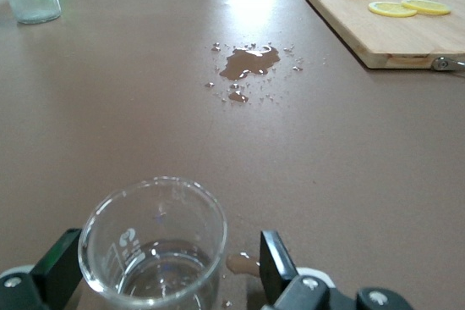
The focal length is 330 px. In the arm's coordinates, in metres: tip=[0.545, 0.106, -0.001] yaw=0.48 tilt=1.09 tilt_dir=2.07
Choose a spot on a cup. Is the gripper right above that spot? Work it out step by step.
Cup: pixel (152, 243)
Where the gripper would land: (175, 239)
Error right in the picture ≈ -0.010 m
Error up in the picture ≈ -0.005 m
Picture right, in the arm's axes = (cos(yaw), sin(yaw)) = (cos(0.48), sin(0.48)) = (0.887, 0.462)
Picture up, in the arm's axes = (-sin(yaw), cos(yaw)) = (-0.462, 0.887)
Move = error right × picture right + error up × picture up = -0.010 × (0.887, 0.462) + (-0.005) × (-0.462, 0.887) = (-0.007, -0.009) m
Goal = tip + move = (0.545, 0.106) + (-0.007, -0.009) = (0.538, 0.097) m
Length of the move = √((-0.007)² + (-0.009)²) = 0.011 m
Lined up (within 0.02 m)? 0.011 < 0.02, so yes
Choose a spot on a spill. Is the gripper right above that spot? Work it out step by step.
Spill: pixel (240, 262)
Where the gripper would land: (175, 239)
Error right in the picture ≈ 0.033 m
Error up in the picture ≈ -0.009 m
Picture right, in the arm's axes = (cos(yaw), sin(yaw)) = (cos(0.48), sin(0.48)) = (0.887, 0.462)
Picture up, in the arm's axes = (-sin(yaw), cos(yaw)) = (-0.462, 0.887)
Move = error right × picture right + error up × picture up = 0.033 × (0.887, 0.462) + (-0.009) × (-0.462, 0.887) = (0.033, 0.007) m
Goal = tip + move = (0.545, 0.106) + (0.033, 0.007) = (0.578, 0.113) m
Length of the move = √(0.033² + 0.007²) = 0.034 m
Lined up (within 0.02 m)? 0.034 ≥ 0.02, so no
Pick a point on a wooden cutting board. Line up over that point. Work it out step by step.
Wooden cutting board: pixel (389, 42)
Where the gripper would land: (175, 239)
Error right in the picture ≈ 0.217 m
Error up in the picture ≈ 0.223 m
Picture right, in the arm's axes = (cos(yaw), sin(yaw)) = (cos(0.48), sin(0.48)) = (0.887, 0.462)
Picture up, in the arm's axes = (-sin(yaw), cos(yaw)) = (-0.462, 0.887)
Move = error right × picture right + error up × picture up = 0.217 × (0.887, 0.462) + 0.223 × (-0.462, 0.887) = (0.089, 0.298) m
Goal = tip + move = (0.545, 0.106) + (0.089, 0.298) = (0.634, 0.404) m
Length of the move = √(0.089² + 0.298²) = 0.311 m
Lined up before the move (within 0.02 m)? 0.311 ≥ 0.02, so no
